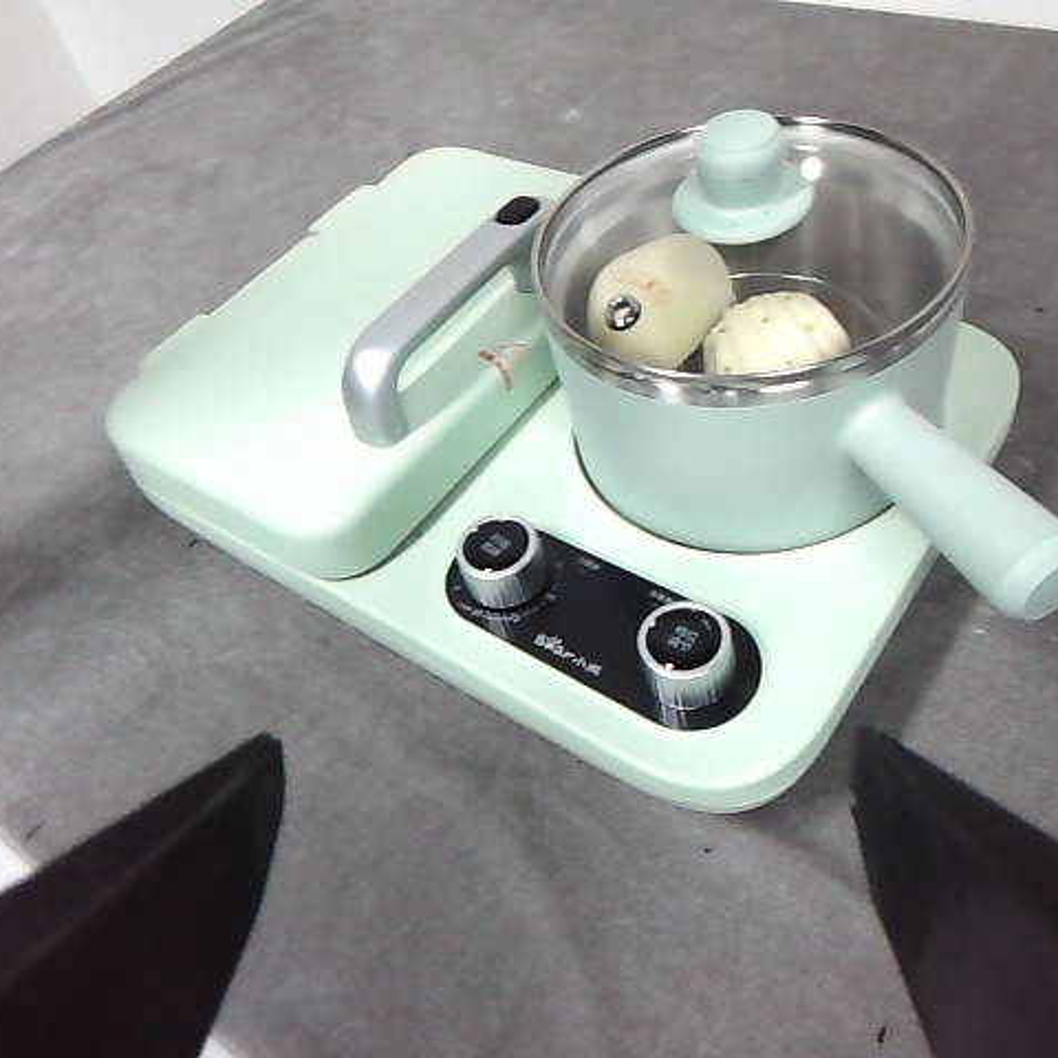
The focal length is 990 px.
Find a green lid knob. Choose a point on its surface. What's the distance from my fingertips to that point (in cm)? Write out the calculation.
Where the fingertips would meet: at (574, 764), depth ≈ 12.3 cm
Green lid knob: at (741, 197), depth ≈ 33.4 cm
Ahead = object depth - fingertip depth = 33.4 - 12.3 = 21.1 cm
Right of the fingertips ≈ 5.8 cm
Down from the fingertips ≈ -14.0 cm
Distance = √(ahead² + right² + down²) = √(21.1² + 5.8² + (-14.0)²) = 26.0 cm
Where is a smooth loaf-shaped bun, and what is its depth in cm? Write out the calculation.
Location: (660, 296)
Opposite edges: (609, 262), (704, 331)
Apparent span = √((704 - 609)² + (331 - 262)²) = 117 px
True span ≈ 4.5 cm
Depth = focal length × true span / apparent span = 990 × 4.5 / 117 = 38.1 cm
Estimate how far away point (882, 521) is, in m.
0.380
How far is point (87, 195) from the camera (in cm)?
76.6
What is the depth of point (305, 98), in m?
0.810
